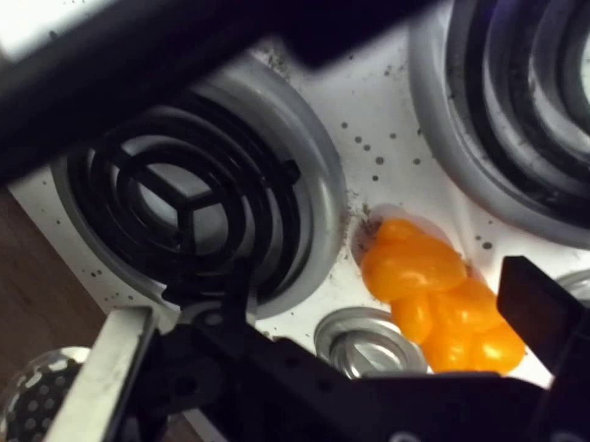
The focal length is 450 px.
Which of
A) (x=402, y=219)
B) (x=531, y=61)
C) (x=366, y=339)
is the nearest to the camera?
(x=531, y=61)

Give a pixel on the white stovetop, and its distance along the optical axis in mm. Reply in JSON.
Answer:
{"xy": [365, 105], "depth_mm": 157}

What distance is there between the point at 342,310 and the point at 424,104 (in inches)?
4.14

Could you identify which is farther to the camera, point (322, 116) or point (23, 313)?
point (23, 313)

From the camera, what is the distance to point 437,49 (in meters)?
0.130

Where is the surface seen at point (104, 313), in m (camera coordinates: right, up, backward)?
(-0.111, -0.054, -0.266)

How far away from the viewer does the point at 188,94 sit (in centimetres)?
16.2

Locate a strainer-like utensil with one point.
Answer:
(36,393)

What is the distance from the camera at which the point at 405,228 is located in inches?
6.59

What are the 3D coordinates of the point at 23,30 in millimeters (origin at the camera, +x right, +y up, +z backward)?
(-109, 77, -183)

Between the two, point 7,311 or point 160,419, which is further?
point 7,311

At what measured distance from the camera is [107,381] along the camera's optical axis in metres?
0.090

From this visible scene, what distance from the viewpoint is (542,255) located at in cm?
16.6

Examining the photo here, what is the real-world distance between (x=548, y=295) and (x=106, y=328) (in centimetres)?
12.1

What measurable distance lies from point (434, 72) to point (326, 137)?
46 millimetres

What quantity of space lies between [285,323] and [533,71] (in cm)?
15.5

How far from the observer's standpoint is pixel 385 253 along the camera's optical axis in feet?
0.541

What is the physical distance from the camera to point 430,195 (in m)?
0.167

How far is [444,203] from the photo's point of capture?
16.7 centimetres
